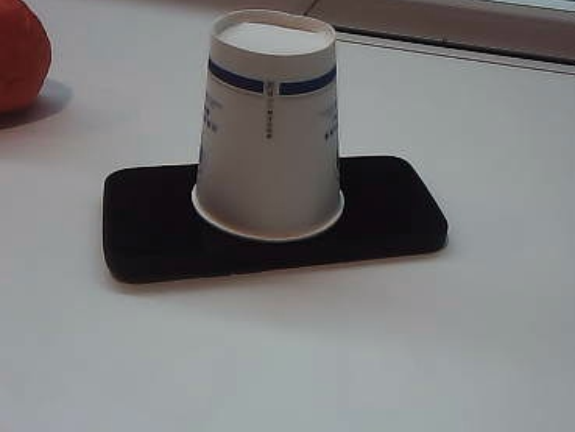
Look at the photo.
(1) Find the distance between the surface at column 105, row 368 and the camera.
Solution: about 10.9 inches
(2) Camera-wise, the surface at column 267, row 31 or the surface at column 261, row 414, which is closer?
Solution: the surface at column 261, row 414
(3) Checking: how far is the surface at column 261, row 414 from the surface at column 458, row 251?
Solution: about 5.4 inches
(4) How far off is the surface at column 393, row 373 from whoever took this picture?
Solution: about 10.9 inches
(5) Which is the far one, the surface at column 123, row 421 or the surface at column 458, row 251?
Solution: the surface at column 458, row 251
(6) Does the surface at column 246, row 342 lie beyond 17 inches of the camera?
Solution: no
